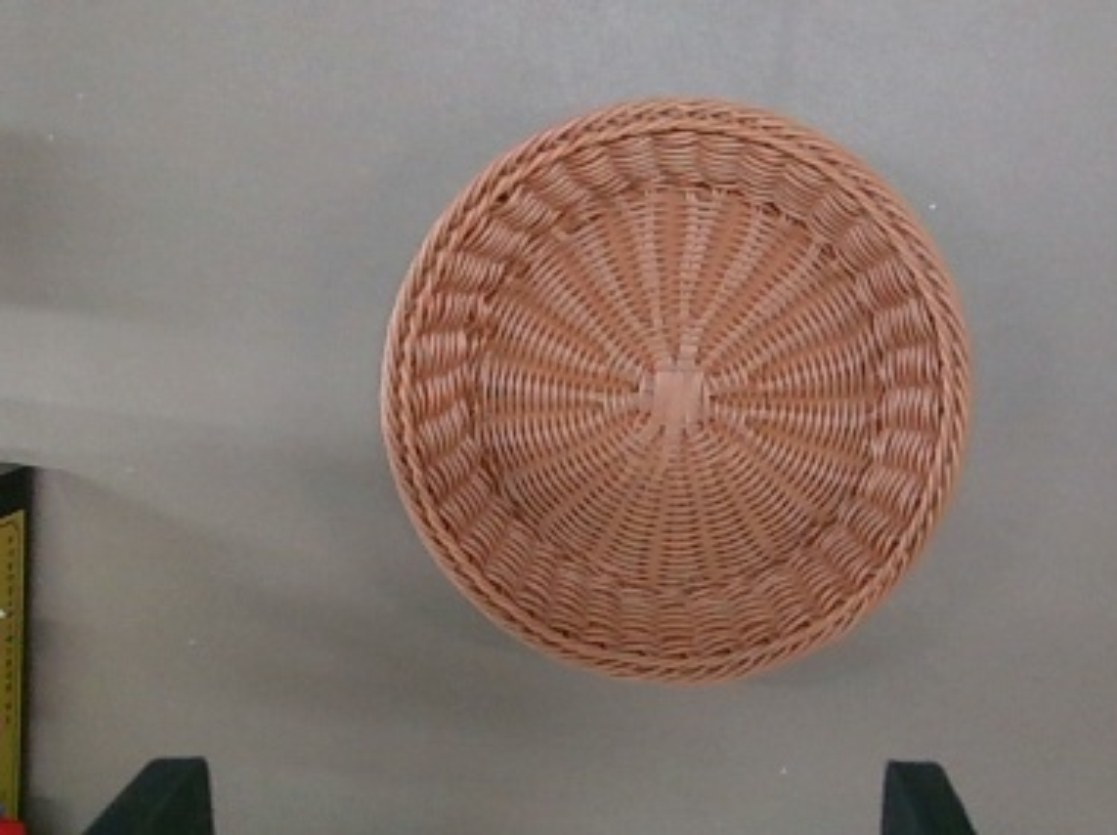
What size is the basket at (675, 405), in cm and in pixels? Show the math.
Actual span: about 29.0 cm
Edges: (385, 391), (968, 391)
Span in the image = 968 - 385 = 583 px
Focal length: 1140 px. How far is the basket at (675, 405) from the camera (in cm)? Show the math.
Depth = focal length * actual span / span in the image = 1140 * 29.0 / 583 = 56.7 cm
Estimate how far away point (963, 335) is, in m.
0.558
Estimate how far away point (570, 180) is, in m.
0.573
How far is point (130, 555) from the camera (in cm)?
64.9
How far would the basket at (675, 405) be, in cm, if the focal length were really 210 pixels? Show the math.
Depth = focal length * actual span / span in the image = 210 * 29.0 / 583 = 10.4 cm
